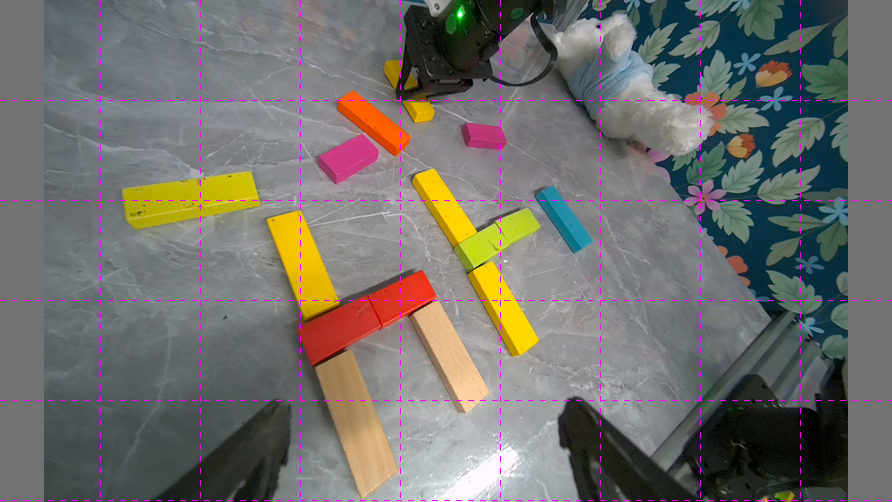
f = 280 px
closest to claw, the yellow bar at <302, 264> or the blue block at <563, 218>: yellow bar
